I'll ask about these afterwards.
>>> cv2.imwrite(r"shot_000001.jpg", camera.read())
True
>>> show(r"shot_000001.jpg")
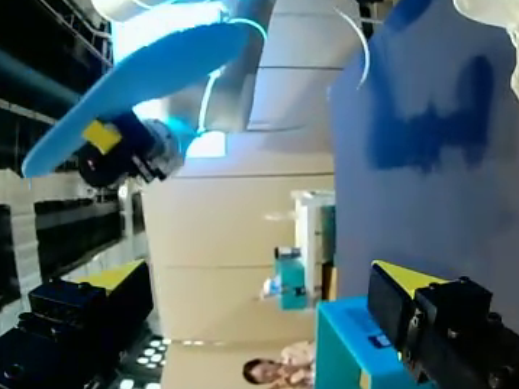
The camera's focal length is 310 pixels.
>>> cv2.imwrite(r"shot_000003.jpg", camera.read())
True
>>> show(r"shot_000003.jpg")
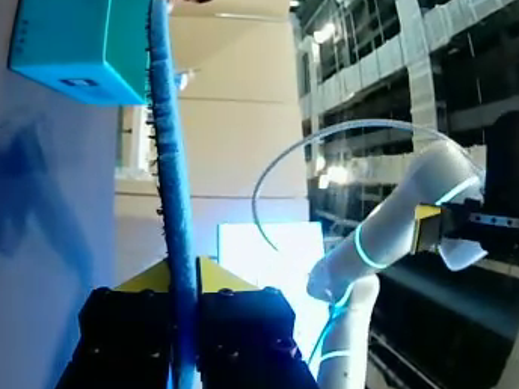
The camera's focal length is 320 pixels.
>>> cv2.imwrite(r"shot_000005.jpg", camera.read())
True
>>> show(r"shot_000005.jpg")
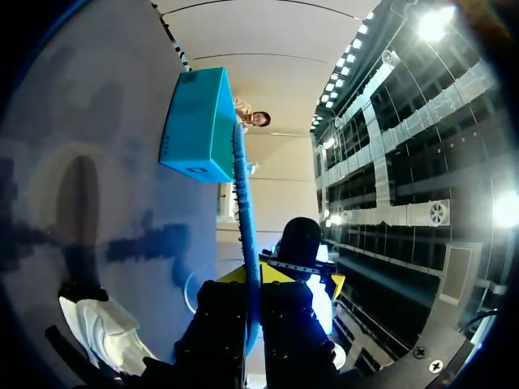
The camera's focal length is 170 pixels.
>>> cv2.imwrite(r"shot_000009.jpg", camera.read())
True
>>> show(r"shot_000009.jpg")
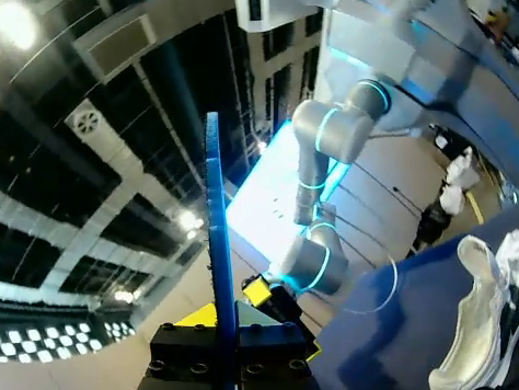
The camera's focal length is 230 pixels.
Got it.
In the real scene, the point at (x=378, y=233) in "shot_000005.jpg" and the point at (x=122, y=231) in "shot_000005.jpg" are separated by 5.01 meters, point to point.
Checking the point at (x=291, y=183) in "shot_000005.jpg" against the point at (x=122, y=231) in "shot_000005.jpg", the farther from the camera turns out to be the point at (x=291, y=183) in "shot_000005.jpg".
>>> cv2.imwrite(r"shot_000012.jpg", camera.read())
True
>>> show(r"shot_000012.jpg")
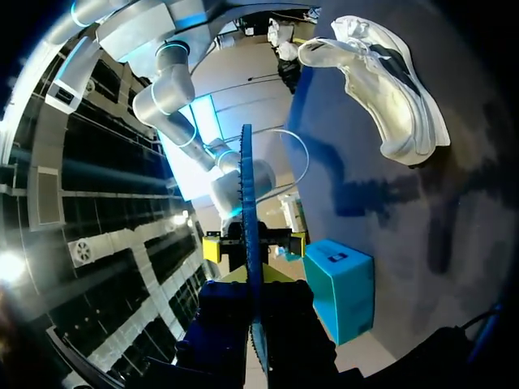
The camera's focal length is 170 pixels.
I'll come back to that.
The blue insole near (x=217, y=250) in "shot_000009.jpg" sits 0.08 meters from the camera.
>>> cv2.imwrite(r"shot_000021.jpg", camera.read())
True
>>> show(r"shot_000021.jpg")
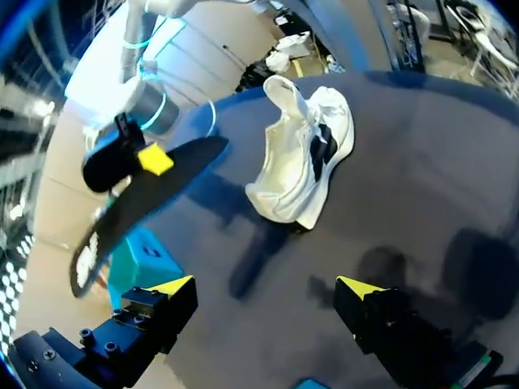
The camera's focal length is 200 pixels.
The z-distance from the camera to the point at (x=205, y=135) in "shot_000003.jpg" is 2.42 meters.
